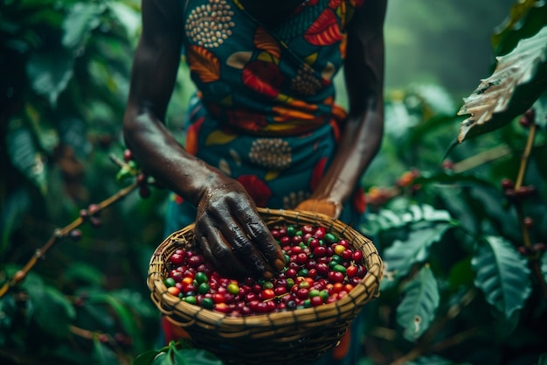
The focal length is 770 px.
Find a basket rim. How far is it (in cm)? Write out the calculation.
Location: (260, 318)
Edges: (150, 293), (381, 274)
Span in the image = sqrt((381 - 150)^2 + (293 - 274)^2) = 232 px
Real span: about 28.2 cm
Distance = focal length * real span / span in the image = 770 * 28.2 / 232 = 93.6 cm
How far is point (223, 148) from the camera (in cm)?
119.7
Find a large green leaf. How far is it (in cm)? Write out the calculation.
Location: (406, 216)
Edges: (367, 221), (448, 213)
Span in the image = sqrt((448 - 367)^2 + (221 - 213)^2) = 81 px
Real span: about 15.2 cm
Distance = focal length * real span / span in the image = 770 * 15.2 / 81 = 144.5 cm
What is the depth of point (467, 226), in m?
1.65
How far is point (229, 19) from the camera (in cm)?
110.6
